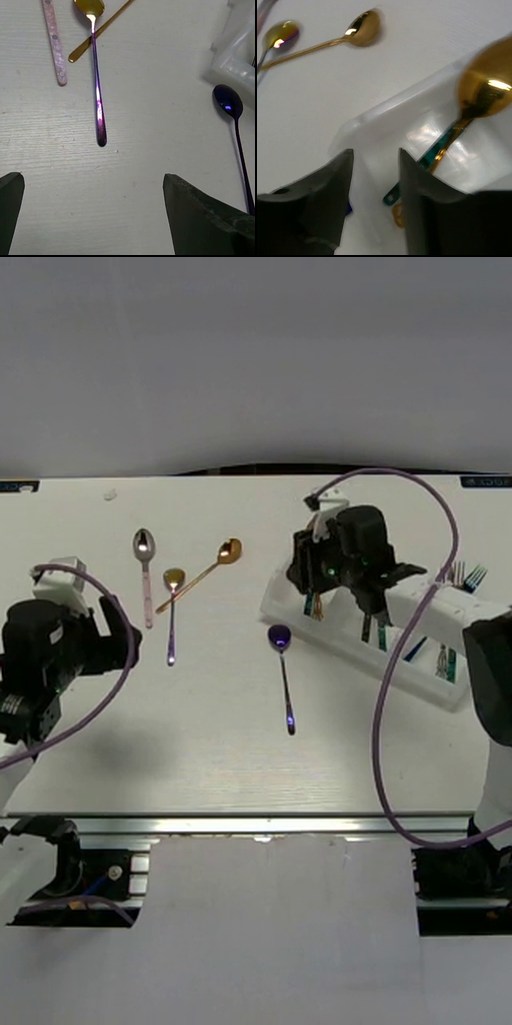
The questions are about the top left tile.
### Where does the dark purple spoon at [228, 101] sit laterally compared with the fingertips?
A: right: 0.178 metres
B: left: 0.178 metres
A: right: 0.178 metres

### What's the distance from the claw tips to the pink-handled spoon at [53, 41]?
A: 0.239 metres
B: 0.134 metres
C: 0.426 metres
A: 0.239 metres

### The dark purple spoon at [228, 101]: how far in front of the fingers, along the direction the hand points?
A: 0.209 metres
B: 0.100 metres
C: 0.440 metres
A: 0.209 metres

